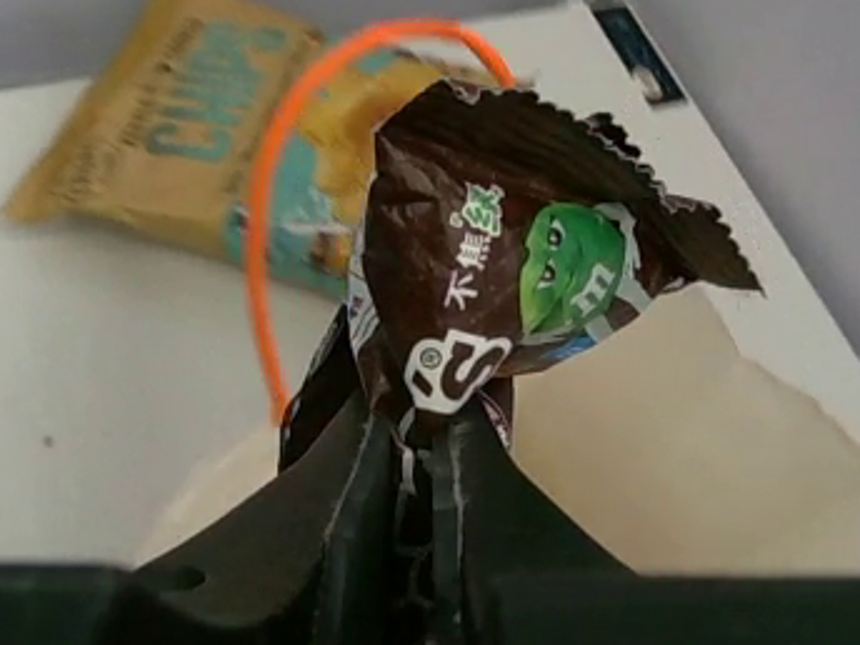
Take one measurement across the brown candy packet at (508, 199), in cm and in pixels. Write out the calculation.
True size ≈ 4.2 cm
Edge pixels: (461, 82), (571, 356)
Size in the image = √((571 - 461)² + (356 - 82)²) = 295 px
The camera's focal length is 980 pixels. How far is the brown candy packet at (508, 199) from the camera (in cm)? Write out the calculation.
Distance = focal length × true size / size in the image = 980 × 4.2 / 295 = 14.0 cm
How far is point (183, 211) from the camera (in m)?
0.541
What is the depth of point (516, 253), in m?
0.135
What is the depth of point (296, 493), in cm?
9.6
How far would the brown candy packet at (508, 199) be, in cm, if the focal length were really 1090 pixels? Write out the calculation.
Distance = focal length × true size / size in the image = 1090 × 4.2 / 295 = 15.5 cm
